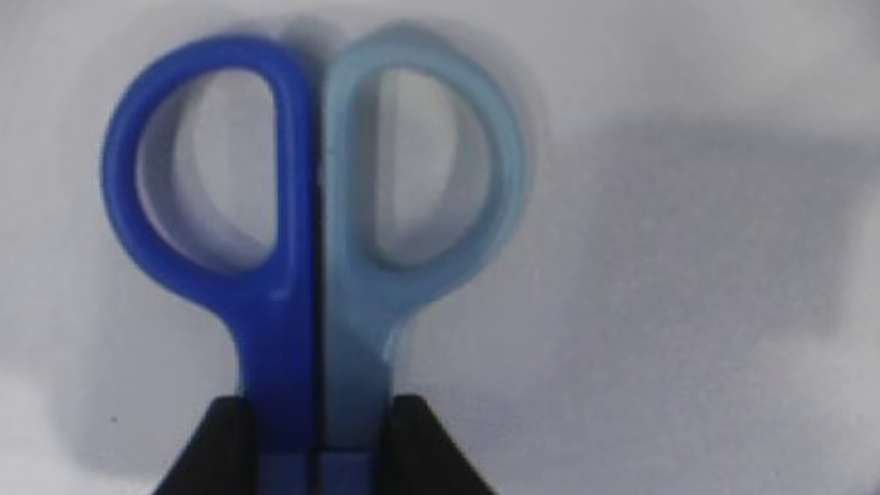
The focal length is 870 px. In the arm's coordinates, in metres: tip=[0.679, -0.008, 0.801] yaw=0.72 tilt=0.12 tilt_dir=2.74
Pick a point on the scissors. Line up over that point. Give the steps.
Scissors: at (317, 239)
Going straight down, the gripper lands at: (312, 422)
Offset right in the image ≈ 0.000 m
Offset up in the image ≈ 0.026 m
Image right, in the arm's axes = (cos(yaw), sin(yaw)) = (cos(0.72), sin(0.72)) = (0.752, 0.659)
Image up, in the arm's axes = (-sin(yaw), cos(yaw)) = (-0.659, 0.752)
Move = offset right * image right + offset up * image up = 0.000 * (0.752, 0.659) + 0.026 * (-0.659, 0.752) = (-0.017, 0.020) m
New position = tip + move = (0.679, -0.008) + (-0.017, 0.020) = (0.662, 0.012) m
Distance to move = sqrt((-0.017)^2 + 0.020^2) = 0.026 m
Lined up to begin with (within 0.02 m)? 0.026 >= 0.02, so no
